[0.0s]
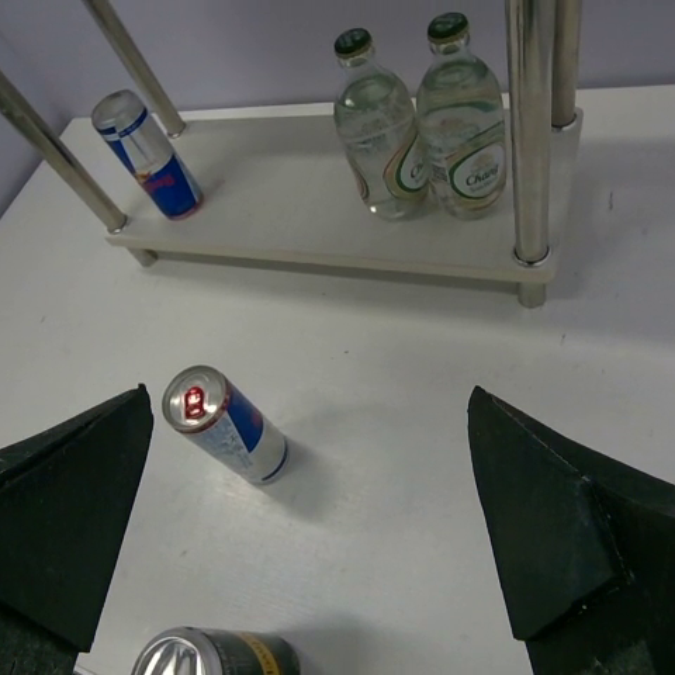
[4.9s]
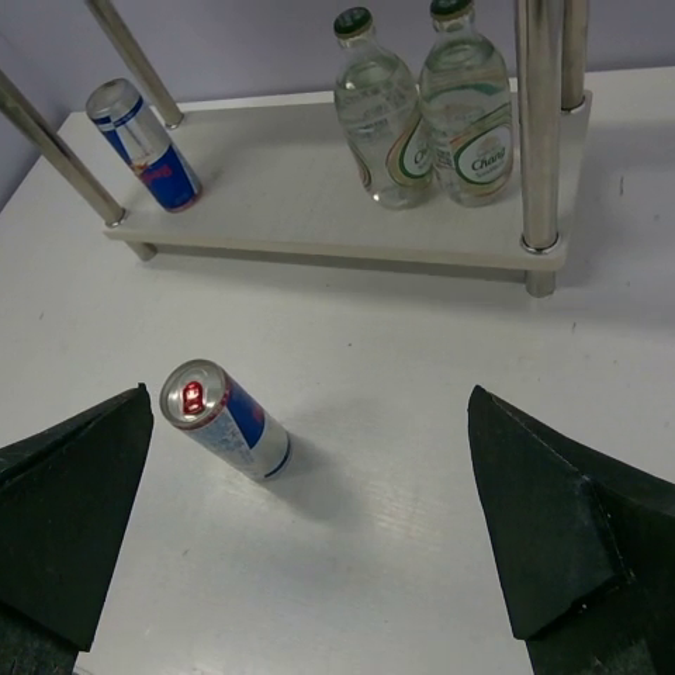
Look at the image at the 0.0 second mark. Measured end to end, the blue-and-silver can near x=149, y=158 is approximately fourteen centimetres.
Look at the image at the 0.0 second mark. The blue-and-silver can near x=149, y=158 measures five centimetres across.
